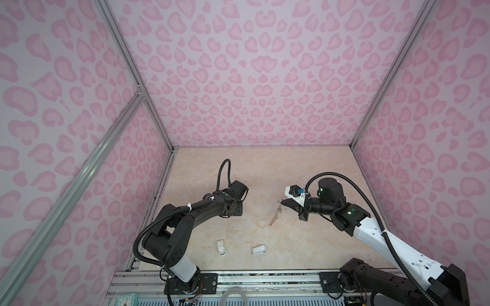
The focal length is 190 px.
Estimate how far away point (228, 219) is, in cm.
92.5
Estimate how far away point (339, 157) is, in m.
1.180
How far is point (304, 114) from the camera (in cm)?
108.3
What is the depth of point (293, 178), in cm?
107.4
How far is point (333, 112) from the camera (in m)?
1.073
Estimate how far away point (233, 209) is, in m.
0.709
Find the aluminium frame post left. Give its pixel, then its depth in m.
(170, 140), 1.213 m
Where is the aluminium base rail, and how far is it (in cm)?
(257, 281), 76.3 cm
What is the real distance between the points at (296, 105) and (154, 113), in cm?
77.5
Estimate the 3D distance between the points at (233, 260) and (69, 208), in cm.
59.0
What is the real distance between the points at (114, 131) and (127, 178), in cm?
23.1
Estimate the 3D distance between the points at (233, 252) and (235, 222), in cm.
13.4
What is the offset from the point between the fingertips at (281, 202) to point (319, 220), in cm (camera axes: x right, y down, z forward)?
12.9, 5.2, -5.3
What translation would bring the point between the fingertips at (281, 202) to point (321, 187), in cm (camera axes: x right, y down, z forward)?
10.4, -7.8, -14.0
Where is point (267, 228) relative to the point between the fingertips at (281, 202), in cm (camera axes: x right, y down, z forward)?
-4.2, 15.1, 15.1
